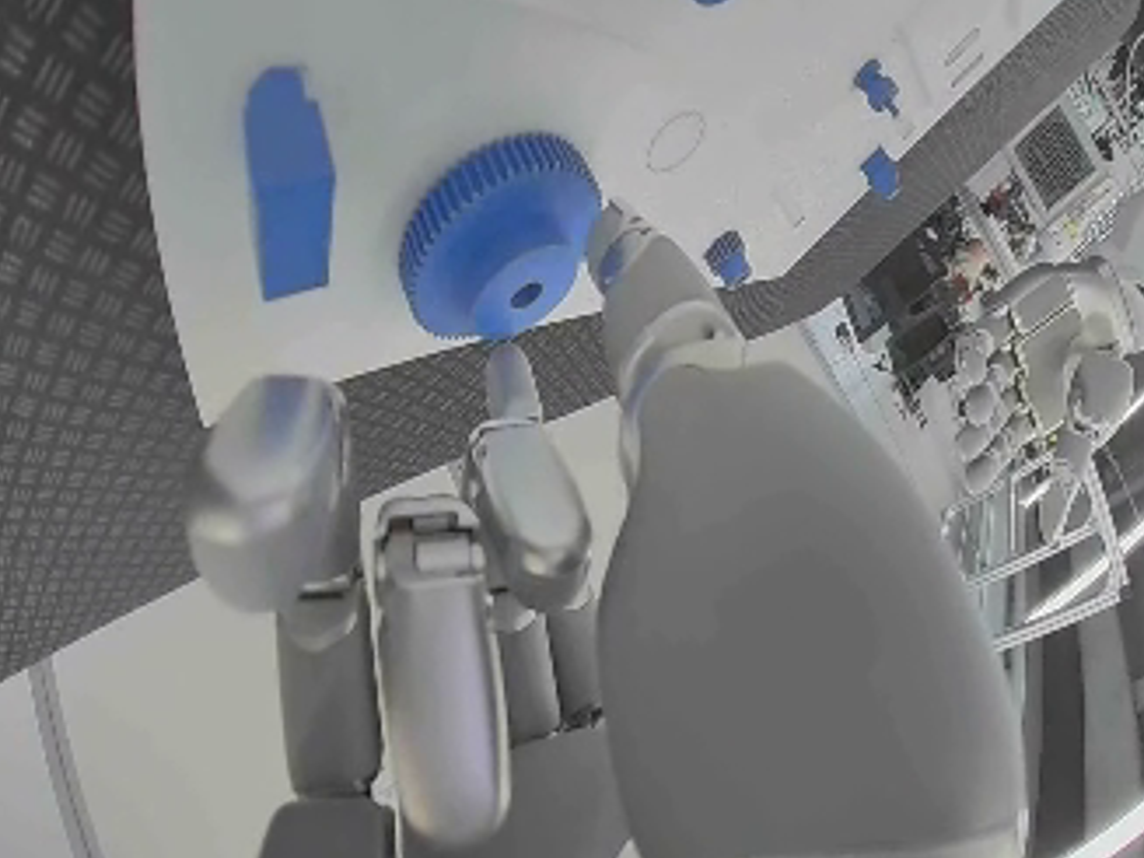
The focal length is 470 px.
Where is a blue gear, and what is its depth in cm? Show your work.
Location: (498, 243)
Edge pixels: (419, 322), (583, 158)
Apparent size = sqrt((583 - 419)**2 + (322 - 158)**2) = 232 px
Physical size ~ 5.5 cm
Distance from the camera = focal length * physical size / apparent size = 470 * 5.5 / 232 = 11.1 cm
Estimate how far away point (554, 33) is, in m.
0.087
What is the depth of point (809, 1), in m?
0.114
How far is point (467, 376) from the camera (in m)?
0.205
